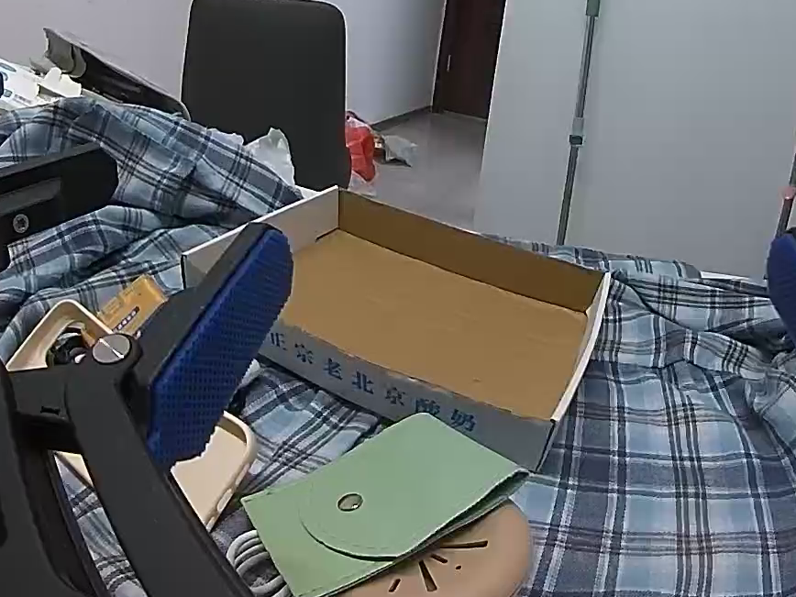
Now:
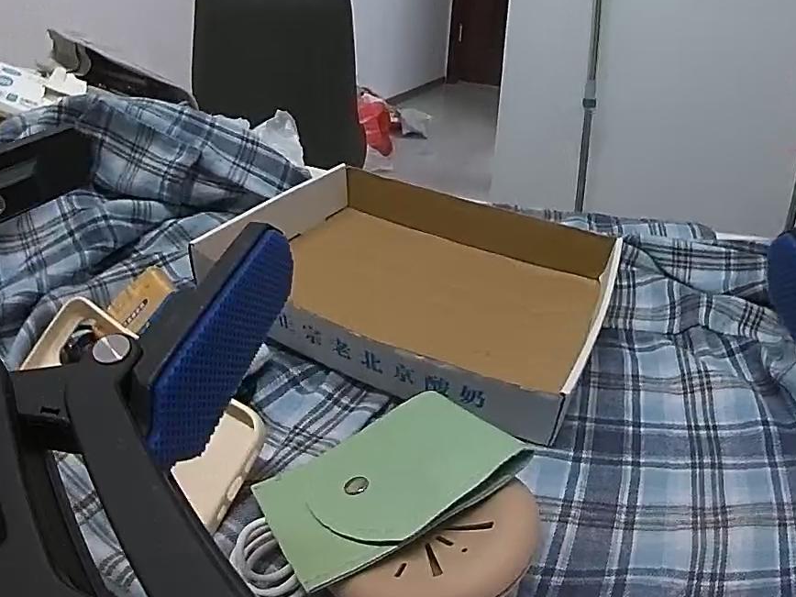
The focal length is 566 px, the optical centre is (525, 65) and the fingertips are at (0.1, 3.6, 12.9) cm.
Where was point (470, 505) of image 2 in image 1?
[465, 524]
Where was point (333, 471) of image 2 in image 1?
[324, 488]
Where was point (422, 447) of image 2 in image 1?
[416, 466]
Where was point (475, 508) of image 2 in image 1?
[469, 527]
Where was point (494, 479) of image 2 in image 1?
[489, 499]
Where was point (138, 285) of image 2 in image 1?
[130, 292]
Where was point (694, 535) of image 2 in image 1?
[679, 560]
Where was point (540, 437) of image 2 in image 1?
[530, 463]
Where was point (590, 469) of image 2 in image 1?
[576, 495]
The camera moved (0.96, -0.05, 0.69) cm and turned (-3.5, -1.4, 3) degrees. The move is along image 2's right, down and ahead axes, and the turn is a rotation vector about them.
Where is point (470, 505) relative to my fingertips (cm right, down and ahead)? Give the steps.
Same point in image 1: (465, 524)
Lens distortion: too large to triangulate
Depth ≈ 15.0 cm
Right of the camera ≈ -1.9 cm
Down from the camera ≈ 15.1 cm
From the fingertips = (right, down, depth) − fingertips = (-1.9, 15.1, 15.0) − (0.1, 3.6, 12.9) = (-2.0, 11.5, 2.1) cm
Between the fingers? no
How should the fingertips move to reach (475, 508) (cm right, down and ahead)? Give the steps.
Same point in image 1: (469, 527)
Lens distortion: too large to triangulate
Depth ≈ 15.2 cm
Right of the camera ≈ -1.8 cm
Down from the camera ≈ 15.5 cm
From the fingertips = (right, down, depth) − fingertips = (-1.8, 15.5, 15.2) − (0.1, 3.6, 12.9) = (-1.9, 11.9, 2.3) cm
Between the fingers? no
